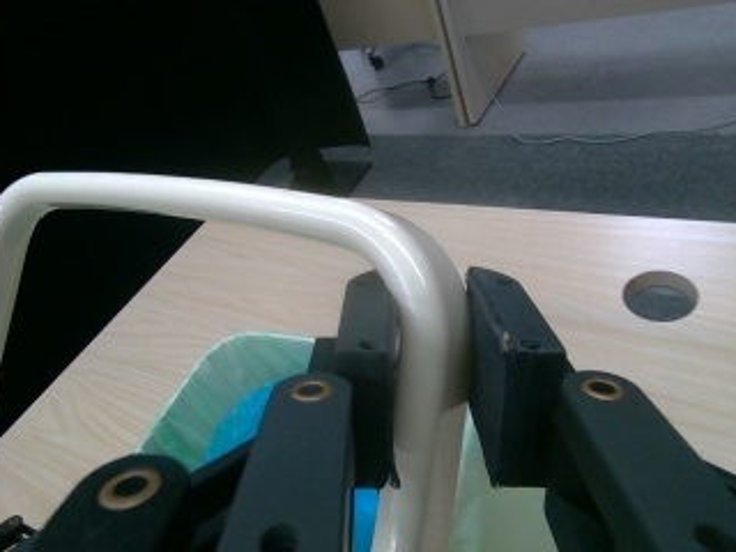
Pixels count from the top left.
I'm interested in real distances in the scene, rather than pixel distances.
the point at (x=454, y=125) → the point at (x=228, y=77) length ... 3 ft
the point at (x=454, y=125) camera distance ... 6 ft
the point at (x=504, y=180) depth from viewpoint ... 5 ft
viewer distance to the point at (x=228, y=77) ... 5 ft
camera depth of the point at (x=387, y=129) ... 7 ft
